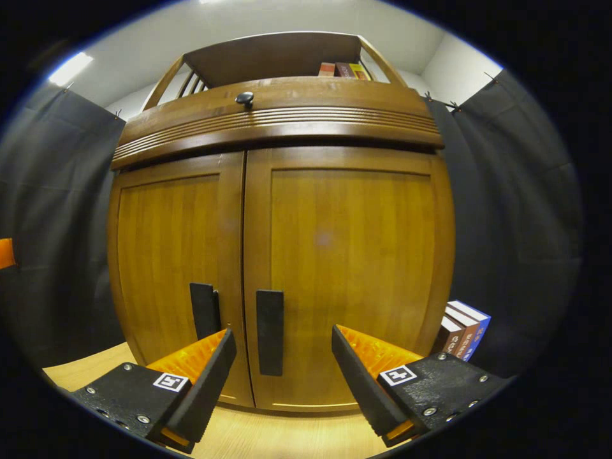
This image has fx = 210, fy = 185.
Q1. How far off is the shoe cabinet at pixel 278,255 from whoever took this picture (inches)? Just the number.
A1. 9.9

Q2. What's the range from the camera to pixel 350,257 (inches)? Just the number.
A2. 9.8

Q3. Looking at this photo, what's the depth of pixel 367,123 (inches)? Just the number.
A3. 9.4

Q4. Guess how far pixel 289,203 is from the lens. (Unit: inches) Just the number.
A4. 9.9

